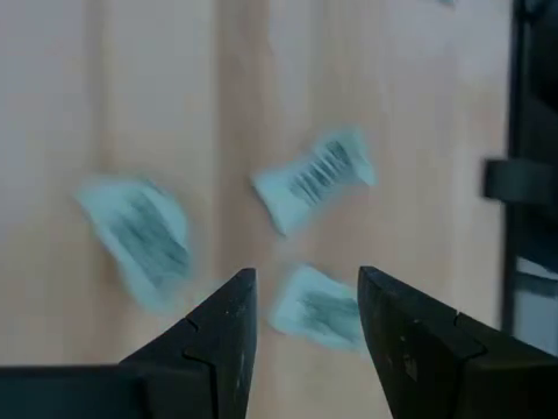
Comparing point x=495, y=317 and point x=197, y=186, the smaller distance from the camera belongs to point x=197, y=186.
Seen from the camera, point x=336, y=262 lies at a depth of 7 inches.
The actual distance between point x=73, y=160 and point x=210, y=346 is close to 4 inches.
The nearer to the camera, of point x=73, y=160 and point x=534, y=149, is point x=73, y=160.
Between point x=210, y=346 and point x=237, y=90, the one more in the foreground is point x=210, y=346.
The actual distance between point x=237, y=90 and point x=495, y=317 is close to 8 inches.
